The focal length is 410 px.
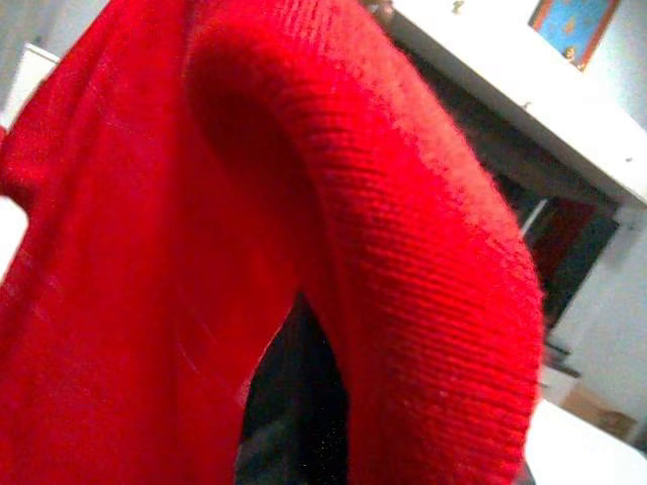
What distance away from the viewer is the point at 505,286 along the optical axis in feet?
0.180

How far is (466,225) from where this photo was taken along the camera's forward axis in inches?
2.16

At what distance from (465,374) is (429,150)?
3.2 cm

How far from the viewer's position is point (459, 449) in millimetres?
57

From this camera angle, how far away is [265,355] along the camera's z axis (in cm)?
7.4

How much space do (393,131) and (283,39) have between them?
2.1 cm

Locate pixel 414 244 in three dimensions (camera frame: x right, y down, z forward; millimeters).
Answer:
(13, 1, 57)

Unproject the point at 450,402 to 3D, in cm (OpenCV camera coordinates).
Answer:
(1.8, 2.4, 5.8)

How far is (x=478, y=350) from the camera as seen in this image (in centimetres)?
5.6

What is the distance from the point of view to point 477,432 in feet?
0.184

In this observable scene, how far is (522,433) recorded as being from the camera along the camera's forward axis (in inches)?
2.15

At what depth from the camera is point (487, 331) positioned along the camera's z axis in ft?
0.183

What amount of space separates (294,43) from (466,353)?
5.0 centimetres

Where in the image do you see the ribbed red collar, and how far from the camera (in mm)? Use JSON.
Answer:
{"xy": [424, 232], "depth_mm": 57}
